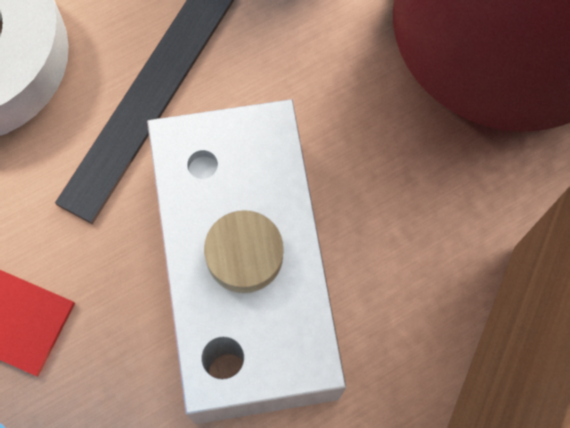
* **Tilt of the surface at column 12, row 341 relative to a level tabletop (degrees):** 0°
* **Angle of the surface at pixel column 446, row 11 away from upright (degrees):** 4°
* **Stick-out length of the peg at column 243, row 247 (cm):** 0.8cm
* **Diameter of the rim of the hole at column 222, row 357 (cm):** 1.2cm
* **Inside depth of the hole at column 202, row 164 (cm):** 0.6cm
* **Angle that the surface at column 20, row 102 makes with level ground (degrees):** 90°
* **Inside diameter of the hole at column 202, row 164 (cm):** 1.0cm
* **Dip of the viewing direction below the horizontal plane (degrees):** 72°
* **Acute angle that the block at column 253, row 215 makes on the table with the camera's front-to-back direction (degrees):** 11°
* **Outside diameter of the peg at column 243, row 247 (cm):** 2.3cm
